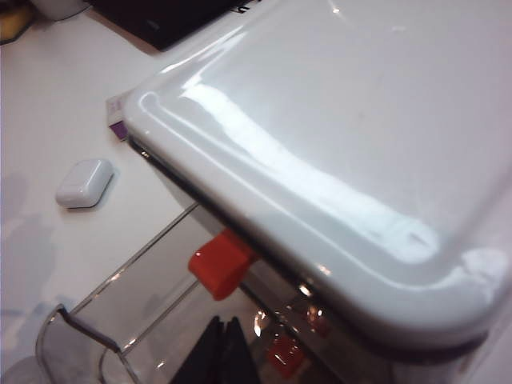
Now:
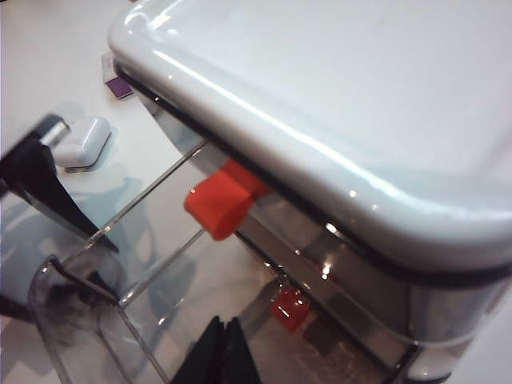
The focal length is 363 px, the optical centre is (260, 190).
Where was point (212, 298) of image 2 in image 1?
hidden
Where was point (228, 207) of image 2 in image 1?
[229, 268]
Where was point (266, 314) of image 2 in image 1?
[262, 359]
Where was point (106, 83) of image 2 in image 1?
[110, 126]
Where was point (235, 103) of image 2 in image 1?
[236, 183]
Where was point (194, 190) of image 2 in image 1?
[197, 253]
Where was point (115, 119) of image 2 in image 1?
[118, 160]
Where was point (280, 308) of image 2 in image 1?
[276, 356]
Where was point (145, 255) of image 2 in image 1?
[144, 298]
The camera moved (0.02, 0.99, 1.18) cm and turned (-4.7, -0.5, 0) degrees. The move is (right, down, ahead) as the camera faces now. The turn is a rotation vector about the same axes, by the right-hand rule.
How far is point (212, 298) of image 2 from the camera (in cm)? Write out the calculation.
Same point in image 1: hidden, so can't triangulate
Depth ≈ 23.0 cm
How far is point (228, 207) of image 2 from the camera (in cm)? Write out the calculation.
Same point in image 1: (229, 268)
Lens distortion: small
Corrected for the turn = (229, 268) rotated by (4.7, 0.5, 0) degrees = (233, 237)
Disparity in y = 237 - 207 = 30 px
Pixels from centre = 237 - 190 = 47 px
Depth = (focal length × move down - pixels from centre × move ahead) / disparity = (363 × 0.99 - 47 × 1.18) / 30 = (359.37 - 55.46) / 30 = 303.91 / 30 = 10.1 cm
